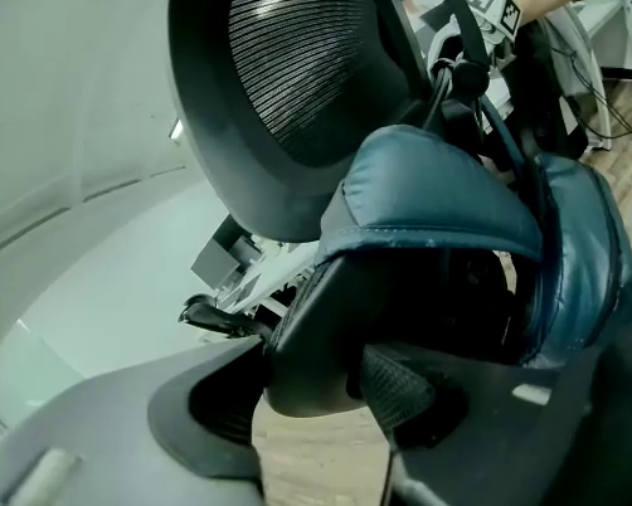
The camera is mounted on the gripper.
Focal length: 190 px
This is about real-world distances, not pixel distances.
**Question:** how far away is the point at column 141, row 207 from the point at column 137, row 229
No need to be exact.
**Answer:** 50 cm

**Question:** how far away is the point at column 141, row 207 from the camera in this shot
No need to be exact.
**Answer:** 230 cm

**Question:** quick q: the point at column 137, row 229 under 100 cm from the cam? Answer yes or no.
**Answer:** no

